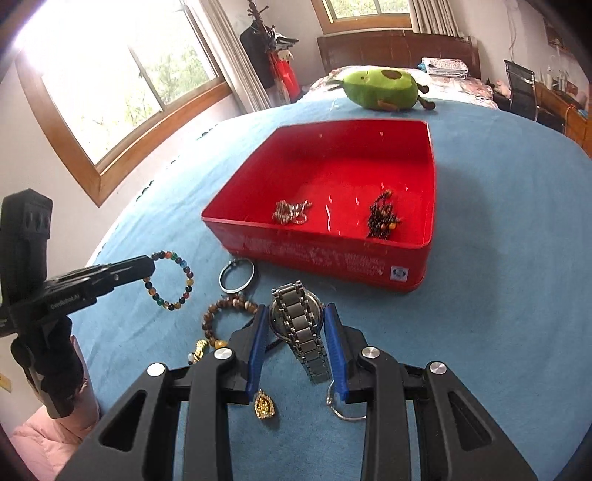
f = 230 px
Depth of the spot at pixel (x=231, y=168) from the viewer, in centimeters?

46.0 cm.

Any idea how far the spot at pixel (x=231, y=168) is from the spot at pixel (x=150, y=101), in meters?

1.452 m.

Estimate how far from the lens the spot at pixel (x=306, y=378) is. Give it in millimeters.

177 mm.

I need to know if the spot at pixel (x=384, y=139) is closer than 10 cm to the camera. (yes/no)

No.

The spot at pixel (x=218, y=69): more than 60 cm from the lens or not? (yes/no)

Yes.

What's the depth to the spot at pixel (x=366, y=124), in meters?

0.290 m.

